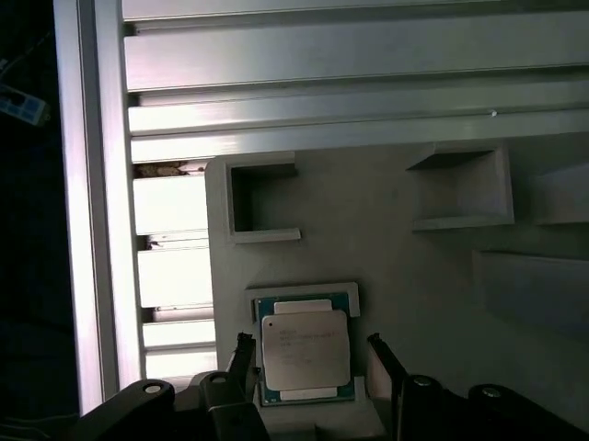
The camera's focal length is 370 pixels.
the grey holder plate at (423, 266) z distance from camera: 20cm
farther from camera (pixel (138, 393) vs pixel (100, 371)): pixel (100, 371)
the cpu at (306, 347) distance from viewpoint: 18cm
deeper object, pixel (575, 269) vs pixel (353, 159): pixel (353, 159)
real distance the cpu at (306, 347) to pixel (353, 159): 10cm
pixel (463, 285) camera distance: 20cm
measured depth of pixel (580, 263): 13cm
